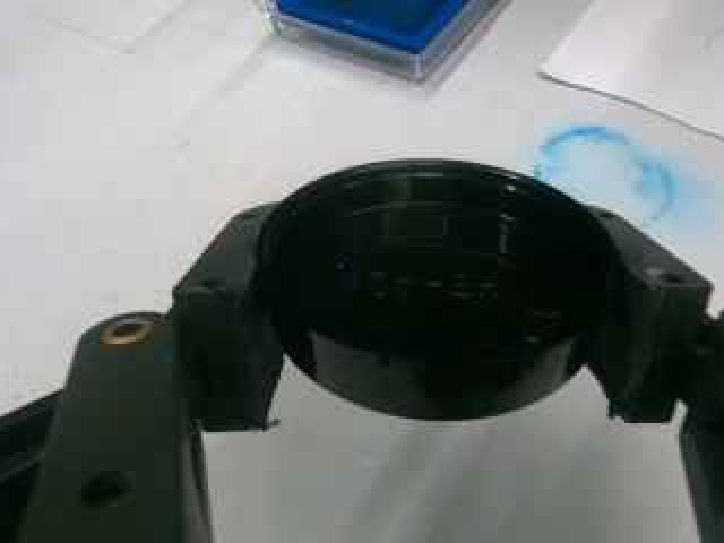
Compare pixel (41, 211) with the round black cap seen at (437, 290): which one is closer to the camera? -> the round black cap seen at (437, 290)
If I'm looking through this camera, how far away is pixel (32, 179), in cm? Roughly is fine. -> approx. 23 cm
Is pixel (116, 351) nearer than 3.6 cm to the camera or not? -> no
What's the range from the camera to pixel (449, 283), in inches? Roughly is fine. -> approx. 3 in
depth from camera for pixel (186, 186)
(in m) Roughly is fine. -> approx. 0.20 m
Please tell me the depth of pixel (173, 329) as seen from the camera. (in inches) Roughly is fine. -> approx. 3 in
